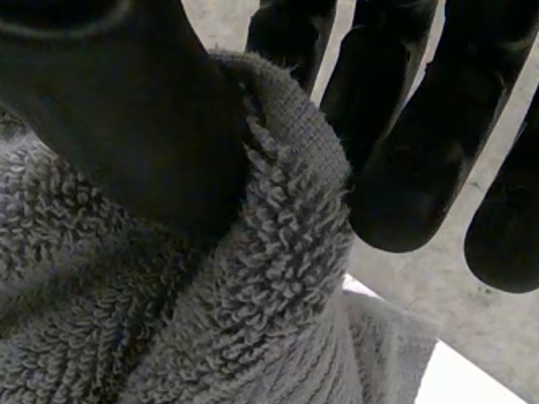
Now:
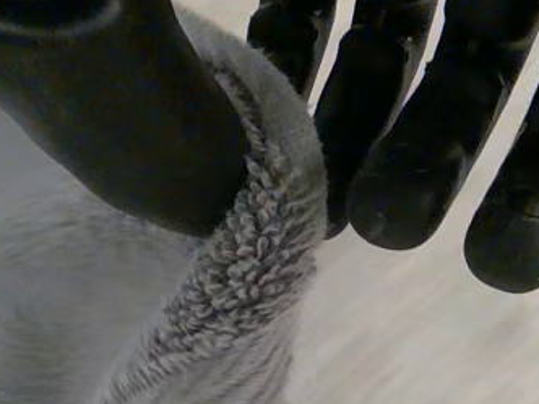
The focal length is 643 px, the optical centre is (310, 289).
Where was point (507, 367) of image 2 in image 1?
out of view
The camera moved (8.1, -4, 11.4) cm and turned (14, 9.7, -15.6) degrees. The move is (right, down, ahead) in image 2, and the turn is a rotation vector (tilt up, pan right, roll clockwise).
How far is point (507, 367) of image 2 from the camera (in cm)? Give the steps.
In image 1: out of view, so can't triangulate
Estimated depth ≈ 56.3 cm
